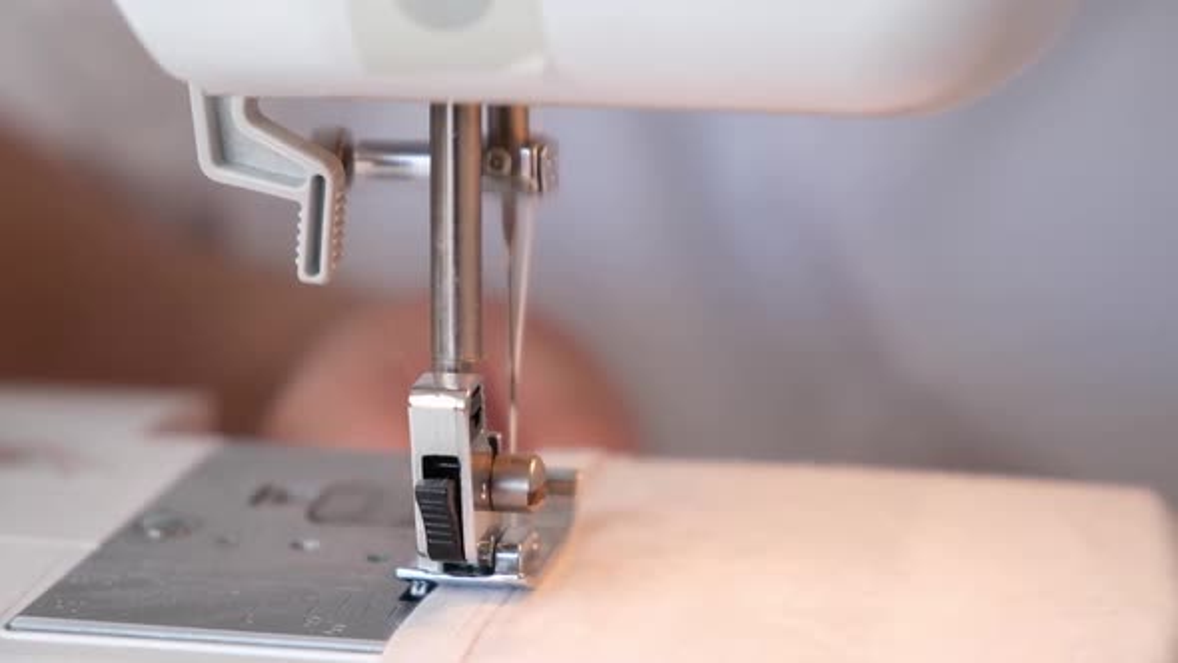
### The metal rod seen at column 456, row 234 — how wide is it in reality in cm?
0.7

### Grasp planning: width of the presser foot seen at column 478, row 492 in cm?
2.3

### Tell me the distance between the camera and the white plastic lever. [cm]
34.4

